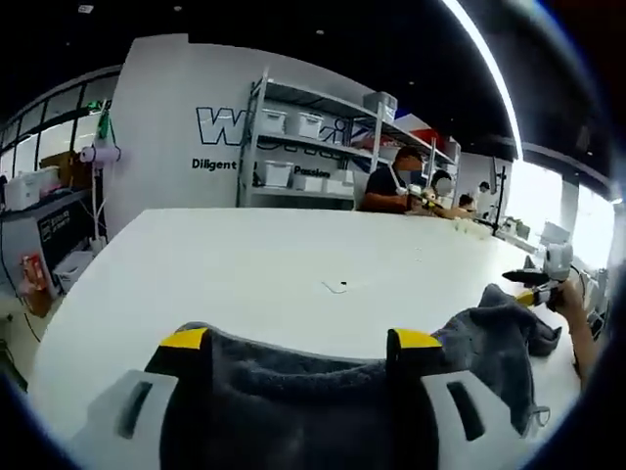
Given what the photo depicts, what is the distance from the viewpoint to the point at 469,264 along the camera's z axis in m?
0.497

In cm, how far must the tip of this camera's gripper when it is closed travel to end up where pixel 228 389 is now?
10.1

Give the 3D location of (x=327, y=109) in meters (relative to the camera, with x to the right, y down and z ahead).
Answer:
(0.275, -1.680, 2.336)

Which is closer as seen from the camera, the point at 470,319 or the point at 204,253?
the point at 470,319

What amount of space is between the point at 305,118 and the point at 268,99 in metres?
0.726

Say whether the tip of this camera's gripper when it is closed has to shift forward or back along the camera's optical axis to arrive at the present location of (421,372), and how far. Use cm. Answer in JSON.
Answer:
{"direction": "back", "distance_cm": 5.9}

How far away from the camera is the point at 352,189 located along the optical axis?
2357mm

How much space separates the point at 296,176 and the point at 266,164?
46.5 cm

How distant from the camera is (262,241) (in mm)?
486

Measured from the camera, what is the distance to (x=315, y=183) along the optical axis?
7.375 feet

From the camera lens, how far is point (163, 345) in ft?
0.251

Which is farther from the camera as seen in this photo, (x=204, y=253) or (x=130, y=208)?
(x=130, y=208)

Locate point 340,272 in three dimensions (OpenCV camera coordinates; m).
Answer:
(0.065, 0.066, 0.379)

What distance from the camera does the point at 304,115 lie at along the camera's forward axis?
1.749 meters

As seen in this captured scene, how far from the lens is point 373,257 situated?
47.6cm

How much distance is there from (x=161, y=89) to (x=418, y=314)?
9.024 feet

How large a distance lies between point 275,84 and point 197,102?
95.2 cm

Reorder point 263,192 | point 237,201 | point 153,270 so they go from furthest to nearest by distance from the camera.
point 237,201
point 263,192
point 153,270

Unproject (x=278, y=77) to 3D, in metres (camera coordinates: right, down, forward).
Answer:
(-0.361, -2.056, 2.071)

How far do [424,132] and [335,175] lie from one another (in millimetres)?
3173

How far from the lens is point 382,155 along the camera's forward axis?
287.8 cm

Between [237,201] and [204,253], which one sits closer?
[204,253]

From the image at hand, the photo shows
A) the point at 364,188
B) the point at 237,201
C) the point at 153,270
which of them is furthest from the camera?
the point at 237,201

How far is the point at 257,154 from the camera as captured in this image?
7.637 ft

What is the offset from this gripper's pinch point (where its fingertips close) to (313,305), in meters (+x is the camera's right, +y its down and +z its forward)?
(0.013, 0.043, 0.151)

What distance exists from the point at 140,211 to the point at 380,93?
11.193ft

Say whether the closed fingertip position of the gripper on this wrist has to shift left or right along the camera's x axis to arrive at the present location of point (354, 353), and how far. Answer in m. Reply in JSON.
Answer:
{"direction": "right", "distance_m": 0.055}
